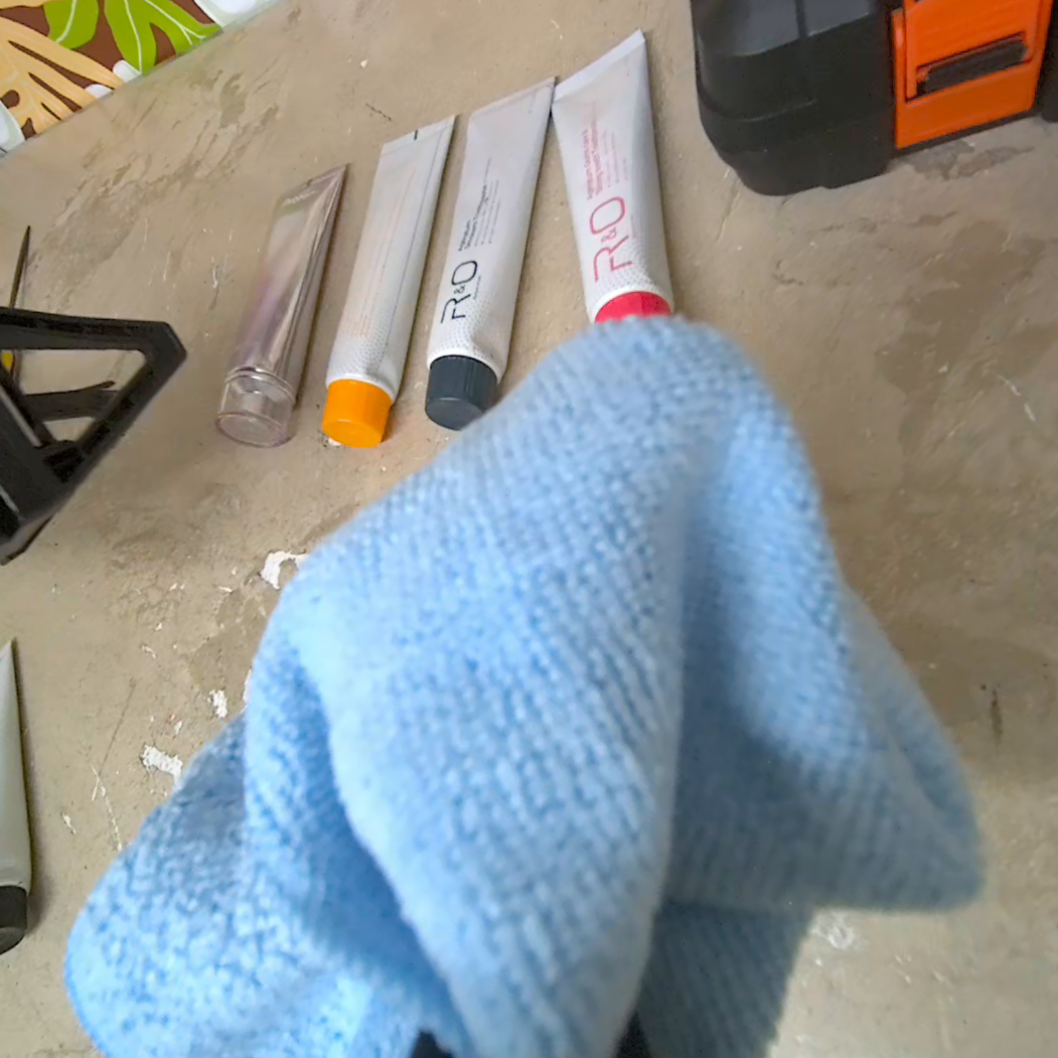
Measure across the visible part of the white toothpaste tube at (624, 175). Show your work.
Physical span ≈ 3.7 cm
Opposite edges: (565, 182), (657, 172)
Span in the image = √((657 − 565)² + (182 − 172)²) = 93 px
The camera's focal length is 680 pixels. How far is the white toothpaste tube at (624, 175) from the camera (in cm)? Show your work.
Distance = focal length × physical span / span in the image = 680 × 3.7 / 93 = 27.1 cm
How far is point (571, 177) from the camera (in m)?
0.29
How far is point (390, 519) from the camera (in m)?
0.08
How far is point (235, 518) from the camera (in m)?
0.35
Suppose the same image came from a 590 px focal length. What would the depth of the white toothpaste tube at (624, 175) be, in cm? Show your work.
Distance = focal length × physical span / span in the image = 590 × 3.7 / 93 = 23.5 cm
